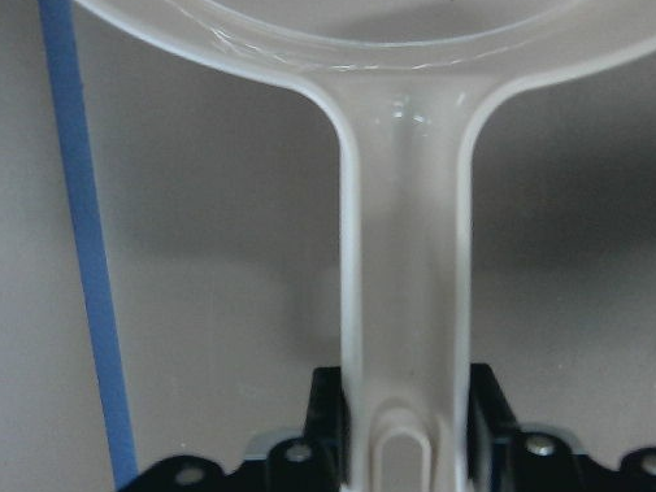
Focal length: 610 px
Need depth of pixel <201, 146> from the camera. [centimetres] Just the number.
20.7
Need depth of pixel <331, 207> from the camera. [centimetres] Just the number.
21.2
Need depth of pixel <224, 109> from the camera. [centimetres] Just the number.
20.3
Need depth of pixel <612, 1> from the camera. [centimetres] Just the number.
18.4
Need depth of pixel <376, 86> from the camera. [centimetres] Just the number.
15.5
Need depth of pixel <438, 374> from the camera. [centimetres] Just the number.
15.2
